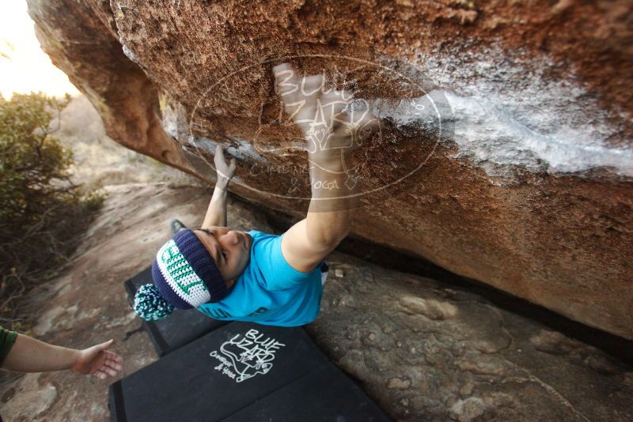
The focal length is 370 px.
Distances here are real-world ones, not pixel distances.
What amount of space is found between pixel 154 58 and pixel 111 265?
2258 millimetres

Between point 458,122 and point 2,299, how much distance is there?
3736 millimetres

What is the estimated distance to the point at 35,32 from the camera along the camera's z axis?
8.07 feet

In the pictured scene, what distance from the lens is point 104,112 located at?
2947 mm

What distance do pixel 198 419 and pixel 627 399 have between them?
1904 mm

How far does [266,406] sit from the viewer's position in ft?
5.86

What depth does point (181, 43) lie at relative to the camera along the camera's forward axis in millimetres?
1381

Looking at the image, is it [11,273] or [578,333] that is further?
[11,273]

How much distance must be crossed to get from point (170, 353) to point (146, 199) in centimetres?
257

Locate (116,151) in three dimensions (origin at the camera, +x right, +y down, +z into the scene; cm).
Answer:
(-377, -113, 702)

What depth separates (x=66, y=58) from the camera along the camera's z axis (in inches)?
96.2

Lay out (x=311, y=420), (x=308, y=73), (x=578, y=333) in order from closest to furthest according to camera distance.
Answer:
(x=308, y=73) < (x=311, y=420) < (x=578, y=333)

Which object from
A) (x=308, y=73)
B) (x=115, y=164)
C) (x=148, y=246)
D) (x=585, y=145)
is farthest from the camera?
(x=115, y=164)

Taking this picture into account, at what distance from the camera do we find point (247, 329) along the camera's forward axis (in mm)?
2225

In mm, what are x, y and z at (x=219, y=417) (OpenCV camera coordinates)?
(-463, 987, 1777)

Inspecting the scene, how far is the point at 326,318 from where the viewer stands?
2.21 meters

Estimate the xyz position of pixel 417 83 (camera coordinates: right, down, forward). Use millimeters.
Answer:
(269, -341, 994)

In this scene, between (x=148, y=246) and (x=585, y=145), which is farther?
(x=148, y=246)

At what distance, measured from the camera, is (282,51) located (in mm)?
1138

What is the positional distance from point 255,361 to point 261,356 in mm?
38

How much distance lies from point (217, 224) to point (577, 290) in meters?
1.68

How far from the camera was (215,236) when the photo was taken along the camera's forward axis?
57.0 inches
